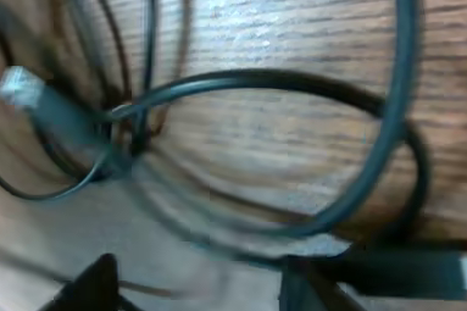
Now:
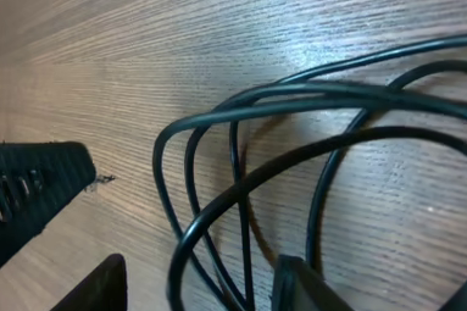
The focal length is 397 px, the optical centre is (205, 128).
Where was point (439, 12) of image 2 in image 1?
out of view
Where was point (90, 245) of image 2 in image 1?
out of view
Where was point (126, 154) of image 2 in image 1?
out of view
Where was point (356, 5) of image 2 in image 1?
out of view
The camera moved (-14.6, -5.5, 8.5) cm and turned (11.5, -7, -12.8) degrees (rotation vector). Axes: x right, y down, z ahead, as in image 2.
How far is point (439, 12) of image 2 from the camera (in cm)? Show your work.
In image 1: out of view, so can't triangulate
Depth by eye ≈ 12.4 cm
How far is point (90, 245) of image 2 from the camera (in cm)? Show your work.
In image 1: out of view, so can't triangulate
Depth by eye ≈ 28.5 cm
